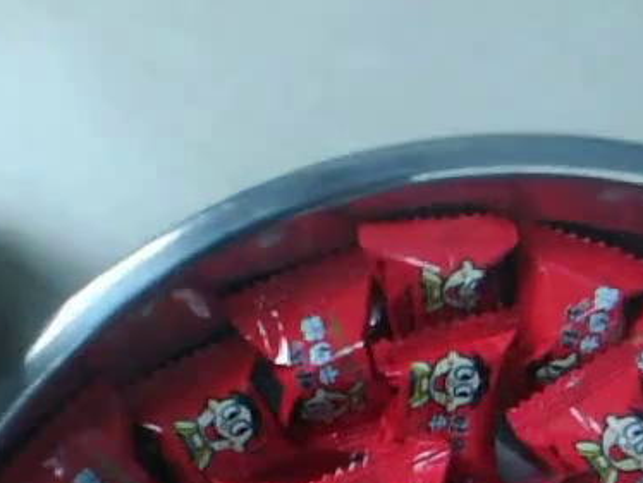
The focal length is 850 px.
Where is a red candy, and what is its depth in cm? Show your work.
Pixel: (439, 263)
Edge pixels: (381, 280), (516, 240)
Span in the image = √((516 − 381)² + (280 − 240)²) = 141 px
True span ≈ 2.7 cm
Distance = focal length × true span ÷ span in the image = 850 × 2.7 ÷ 141 = 16.3 cm
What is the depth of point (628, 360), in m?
0.17
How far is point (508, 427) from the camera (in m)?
0.17
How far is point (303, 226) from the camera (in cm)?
15.5
